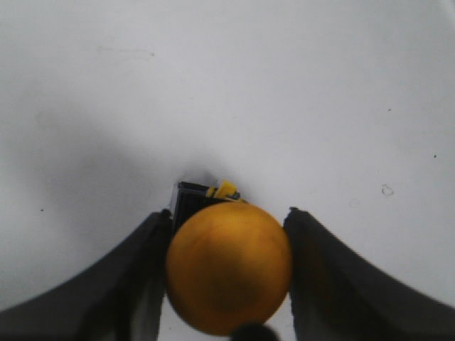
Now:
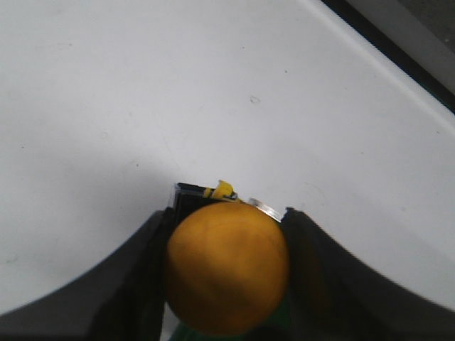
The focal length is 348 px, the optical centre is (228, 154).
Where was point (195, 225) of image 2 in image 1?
moved
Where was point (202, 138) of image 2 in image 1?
hidden
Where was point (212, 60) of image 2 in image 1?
[347, 124]
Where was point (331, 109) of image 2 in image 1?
out of view
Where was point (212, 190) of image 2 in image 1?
moved
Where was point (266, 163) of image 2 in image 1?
hidden
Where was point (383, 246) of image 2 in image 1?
out of view
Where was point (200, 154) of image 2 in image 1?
hidden
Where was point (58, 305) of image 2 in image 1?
on the gripper
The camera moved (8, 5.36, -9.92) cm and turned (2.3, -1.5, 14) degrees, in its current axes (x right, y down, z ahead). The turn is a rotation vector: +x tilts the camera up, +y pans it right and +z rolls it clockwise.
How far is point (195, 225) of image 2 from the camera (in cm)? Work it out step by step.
Match in image 1: it moved, so can't triangulate
Depth ≈ 10.5 cm
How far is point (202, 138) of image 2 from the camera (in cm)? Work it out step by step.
Match in image 1: hidden, so can't triangulate
Depth ≈ 28.7 cm
